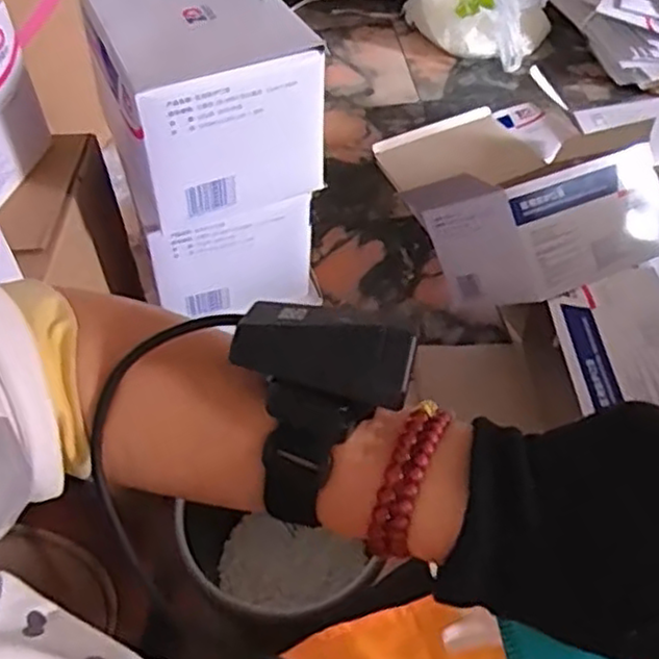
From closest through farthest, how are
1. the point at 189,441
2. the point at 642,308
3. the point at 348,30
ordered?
the point at 189,441 → the point at 642,308 → the point at 348,30

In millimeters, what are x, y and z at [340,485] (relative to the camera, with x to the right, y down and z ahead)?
(4, 59, 297)

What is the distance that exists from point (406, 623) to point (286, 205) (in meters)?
0.449

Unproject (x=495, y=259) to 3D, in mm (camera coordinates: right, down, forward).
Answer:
(255, -115, 1127)

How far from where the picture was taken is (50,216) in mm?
738

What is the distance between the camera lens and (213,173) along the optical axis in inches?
27.76

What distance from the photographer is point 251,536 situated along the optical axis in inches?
39.12

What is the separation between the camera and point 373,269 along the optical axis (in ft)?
4.523

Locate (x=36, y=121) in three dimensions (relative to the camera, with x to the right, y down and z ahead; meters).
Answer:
(-0.318, -0.228, 0.746)

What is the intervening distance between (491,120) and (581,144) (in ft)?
0.561

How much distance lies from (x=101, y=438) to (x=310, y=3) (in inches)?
72.48

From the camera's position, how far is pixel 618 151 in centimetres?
111.2

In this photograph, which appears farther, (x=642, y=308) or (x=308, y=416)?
(x=642, y=308)

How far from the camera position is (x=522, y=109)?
135.2 cm

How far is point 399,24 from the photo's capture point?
1846 mm

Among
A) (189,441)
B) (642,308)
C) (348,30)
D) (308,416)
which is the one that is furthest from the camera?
(348,30)

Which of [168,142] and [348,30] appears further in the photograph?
[348,30]

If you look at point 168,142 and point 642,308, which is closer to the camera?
point 168,142

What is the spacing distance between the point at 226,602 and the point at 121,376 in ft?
1.745

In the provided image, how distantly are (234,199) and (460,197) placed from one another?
1.616 ft

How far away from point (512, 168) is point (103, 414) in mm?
1091

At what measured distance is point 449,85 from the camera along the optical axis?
175.2 cm

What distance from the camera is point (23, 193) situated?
74.2 cm
